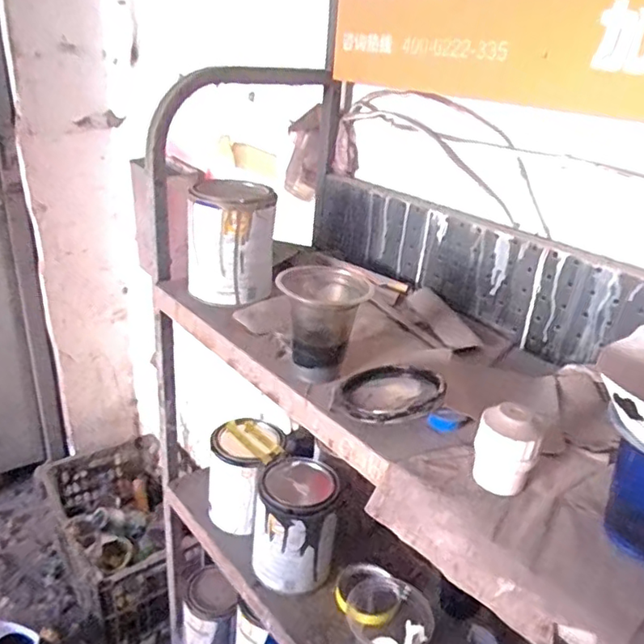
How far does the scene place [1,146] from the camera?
170.8 cm

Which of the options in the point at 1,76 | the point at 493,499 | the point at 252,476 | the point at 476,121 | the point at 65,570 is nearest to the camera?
the point at 493,499

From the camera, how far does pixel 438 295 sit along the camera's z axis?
2.538 ft

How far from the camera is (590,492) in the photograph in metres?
0.456

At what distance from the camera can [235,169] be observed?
1246 millimetres

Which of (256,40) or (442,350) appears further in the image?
(256,40)

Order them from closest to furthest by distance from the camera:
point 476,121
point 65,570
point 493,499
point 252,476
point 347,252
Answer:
1. point 493,499
2. point 476,121
3. point 252,476
4. point 347,252
5. point 65,570

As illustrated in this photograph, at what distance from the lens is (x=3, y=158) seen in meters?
1.714

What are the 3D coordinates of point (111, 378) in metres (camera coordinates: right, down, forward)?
(-0.782, 0.209, 2.149)

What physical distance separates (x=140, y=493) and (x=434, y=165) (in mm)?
1550

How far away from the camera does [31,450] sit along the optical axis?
2.114 meters

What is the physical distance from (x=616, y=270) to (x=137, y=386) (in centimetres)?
195.3

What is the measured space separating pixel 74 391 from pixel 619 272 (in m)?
1.947

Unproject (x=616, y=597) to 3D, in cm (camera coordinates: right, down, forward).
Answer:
(18.7, 17.5, 36.7)

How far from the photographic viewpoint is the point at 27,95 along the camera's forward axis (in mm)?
1614

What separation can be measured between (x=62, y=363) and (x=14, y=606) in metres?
0.763

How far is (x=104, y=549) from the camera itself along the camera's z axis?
1636 millimetres

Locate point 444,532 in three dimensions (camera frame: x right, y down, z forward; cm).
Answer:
(9.1, 15.7, 43.0)

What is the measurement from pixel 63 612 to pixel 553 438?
1711 millimetres

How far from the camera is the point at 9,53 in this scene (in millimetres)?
1547

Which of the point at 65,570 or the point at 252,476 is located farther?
the point at 65,570

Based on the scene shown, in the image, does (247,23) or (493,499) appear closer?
(493,499)

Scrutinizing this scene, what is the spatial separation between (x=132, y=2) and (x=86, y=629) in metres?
1.683
